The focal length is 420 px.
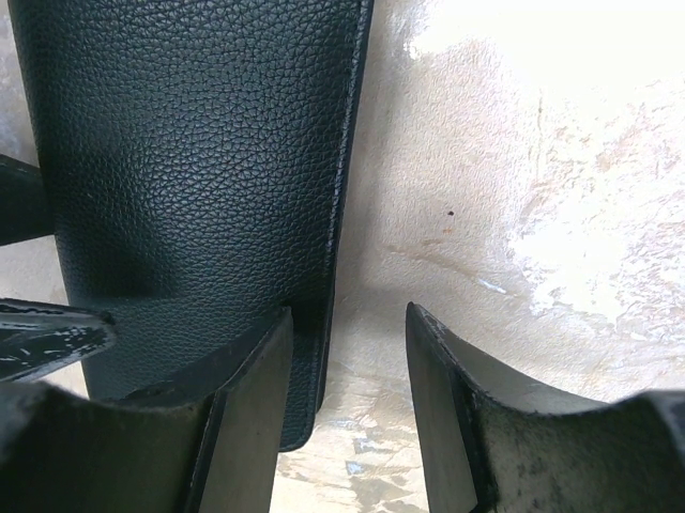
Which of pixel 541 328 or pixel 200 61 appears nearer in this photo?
pixel 200 61

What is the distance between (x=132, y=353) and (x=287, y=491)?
10.8 cm

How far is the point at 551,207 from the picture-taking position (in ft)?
0.44

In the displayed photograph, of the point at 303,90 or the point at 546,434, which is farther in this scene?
the point at 303,90

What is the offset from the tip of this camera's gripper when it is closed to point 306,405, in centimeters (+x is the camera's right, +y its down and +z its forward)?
(-1.6, 3.9, 1.8)

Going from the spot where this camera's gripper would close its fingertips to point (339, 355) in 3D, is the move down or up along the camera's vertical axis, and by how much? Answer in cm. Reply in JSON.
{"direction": "down", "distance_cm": 2.0}

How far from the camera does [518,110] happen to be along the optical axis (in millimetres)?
127

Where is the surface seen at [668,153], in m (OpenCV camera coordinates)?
(0.093, -0.032, 0.122)

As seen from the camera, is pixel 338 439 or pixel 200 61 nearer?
pixel 200 61

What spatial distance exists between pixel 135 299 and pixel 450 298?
0.12 m

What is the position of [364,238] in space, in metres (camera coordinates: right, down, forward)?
(0.005, -0.009, 0.153)

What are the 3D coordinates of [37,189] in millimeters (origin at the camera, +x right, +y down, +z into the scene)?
(-115, -27, 153)

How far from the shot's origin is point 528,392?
0.07m

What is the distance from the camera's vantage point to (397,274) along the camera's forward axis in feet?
0.51

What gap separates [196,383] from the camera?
79 mm

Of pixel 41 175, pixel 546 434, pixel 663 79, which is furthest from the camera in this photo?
pixel 41 175

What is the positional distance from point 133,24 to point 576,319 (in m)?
0.17

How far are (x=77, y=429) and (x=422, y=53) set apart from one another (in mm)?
127

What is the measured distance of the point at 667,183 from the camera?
0.12m

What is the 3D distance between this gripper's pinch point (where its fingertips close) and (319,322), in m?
0.01

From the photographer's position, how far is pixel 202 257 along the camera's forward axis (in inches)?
5.71

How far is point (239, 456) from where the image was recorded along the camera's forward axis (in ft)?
0.27

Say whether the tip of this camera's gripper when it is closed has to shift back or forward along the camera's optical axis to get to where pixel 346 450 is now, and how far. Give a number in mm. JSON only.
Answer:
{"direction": "forward", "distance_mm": 45}

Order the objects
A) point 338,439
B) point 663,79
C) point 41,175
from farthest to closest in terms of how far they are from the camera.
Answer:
point 338,439 → point 41,175 → point 663,79

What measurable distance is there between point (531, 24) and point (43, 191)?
17.3cm

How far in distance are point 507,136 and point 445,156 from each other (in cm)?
2.0

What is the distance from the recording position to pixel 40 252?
0.19m
